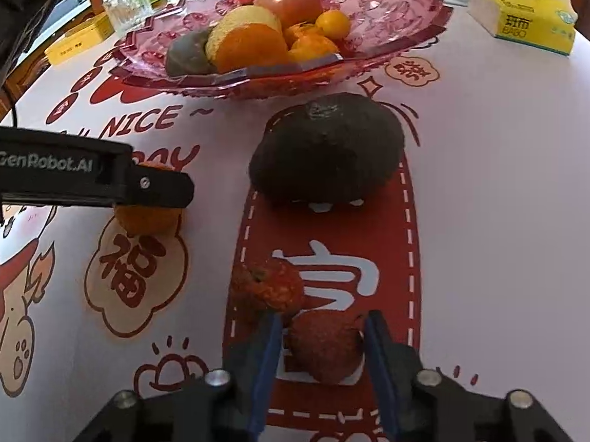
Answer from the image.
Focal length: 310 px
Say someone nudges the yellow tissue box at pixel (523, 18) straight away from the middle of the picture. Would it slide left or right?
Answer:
right
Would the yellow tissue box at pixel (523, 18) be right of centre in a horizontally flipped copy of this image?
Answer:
no
